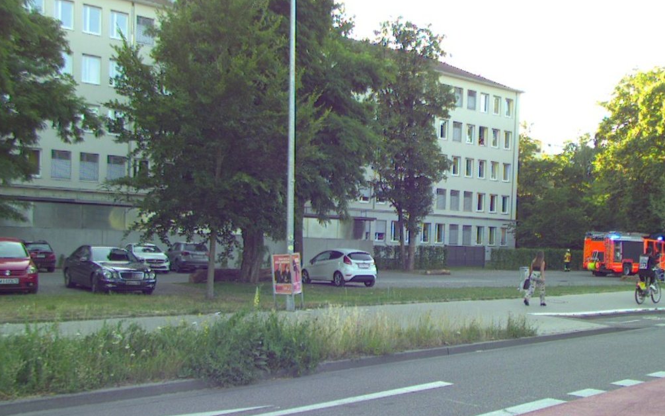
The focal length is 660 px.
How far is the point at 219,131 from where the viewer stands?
17.4 metres

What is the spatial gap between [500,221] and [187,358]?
6188cm

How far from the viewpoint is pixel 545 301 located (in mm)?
18808

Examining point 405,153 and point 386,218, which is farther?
point 386,218

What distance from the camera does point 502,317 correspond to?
14380mm

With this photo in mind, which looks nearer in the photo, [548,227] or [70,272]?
[70,272]

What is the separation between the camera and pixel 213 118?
16453mm

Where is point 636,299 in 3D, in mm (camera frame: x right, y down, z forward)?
(9786, 2841, 20899)

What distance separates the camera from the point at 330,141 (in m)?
24.3

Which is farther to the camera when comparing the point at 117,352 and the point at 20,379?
the point at 117,352

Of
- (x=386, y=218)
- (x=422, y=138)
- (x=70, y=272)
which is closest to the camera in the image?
(x=70, y=272)

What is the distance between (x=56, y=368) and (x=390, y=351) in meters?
4.74

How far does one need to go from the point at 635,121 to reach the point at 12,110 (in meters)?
62.0

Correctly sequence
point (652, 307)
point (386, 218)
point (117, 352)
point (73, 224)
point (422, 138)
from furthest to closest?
point (386, 218), point (422, 138), point (73, 224), point (652, 307), point (117, 352)

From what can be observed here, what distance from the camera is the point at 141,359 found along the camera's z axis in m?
7.80

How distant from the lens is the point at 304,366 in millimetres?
8565

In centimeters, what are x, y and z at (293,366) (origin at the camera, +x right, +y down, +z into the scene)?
(-52, 200, 851)

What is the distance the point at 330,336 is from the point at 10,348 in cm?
419

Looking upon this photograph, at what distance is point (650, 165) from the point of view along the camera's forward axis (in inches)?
2361

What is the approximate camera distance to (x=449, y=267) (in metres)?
42.9

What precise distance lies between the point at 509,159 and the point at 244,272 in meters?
48.2

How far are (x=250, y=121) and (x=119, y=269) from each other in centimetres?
638

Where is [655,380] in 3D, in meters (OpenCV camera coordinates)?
(4.04, 2.07, 8.04)
